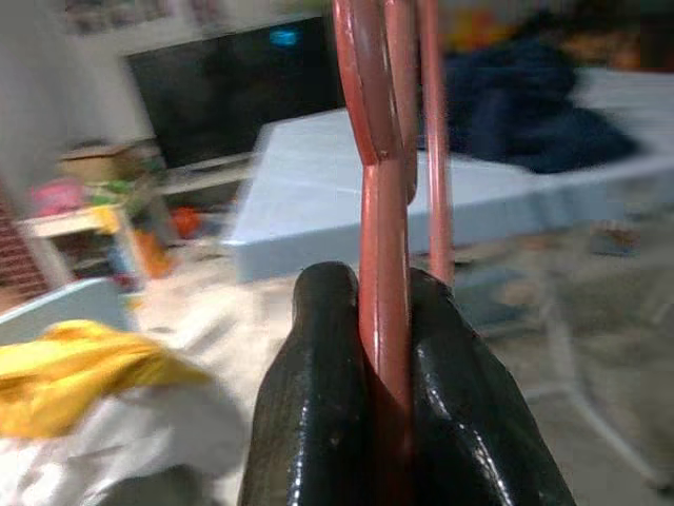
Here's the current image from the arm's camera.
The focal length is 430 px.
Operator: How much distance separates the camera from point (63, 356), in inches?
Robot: Roughly 15.7 inches
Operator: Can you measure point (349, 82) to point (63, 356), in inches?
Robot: Roughly 17.1 inches
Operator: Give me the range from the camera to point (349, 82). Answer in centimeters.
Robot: Roughly 7.7 centimeters
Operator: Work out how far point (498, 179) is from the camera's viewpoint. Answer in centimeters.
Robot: Roughly 42.7 centimeters
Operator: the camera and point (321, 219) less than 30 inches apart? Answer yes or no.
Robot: Yes
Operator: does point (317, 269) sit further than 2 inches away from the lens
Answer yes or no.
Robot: Yes
